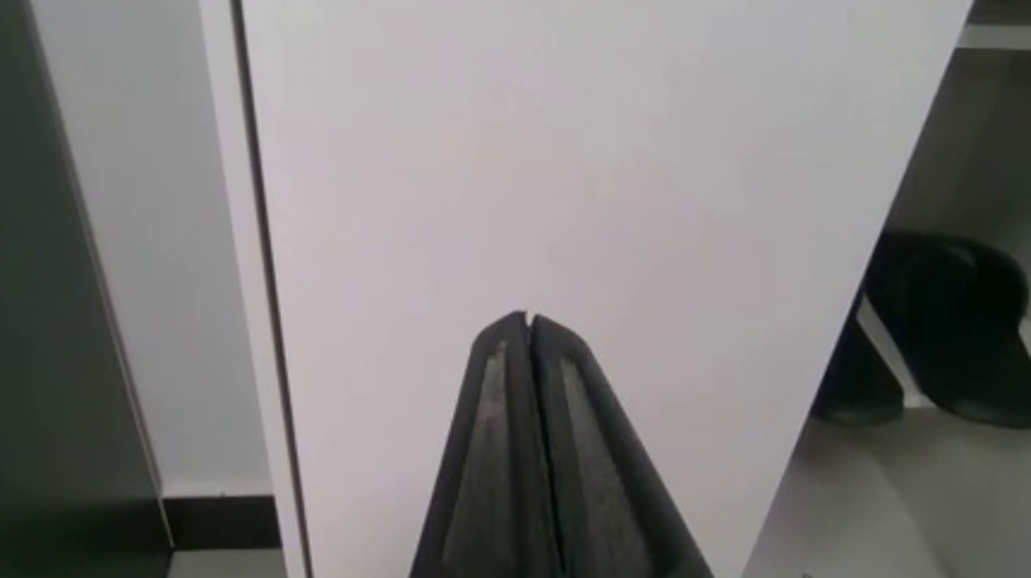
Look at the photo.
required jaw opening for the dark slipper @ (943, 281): 8.9 centimeters.
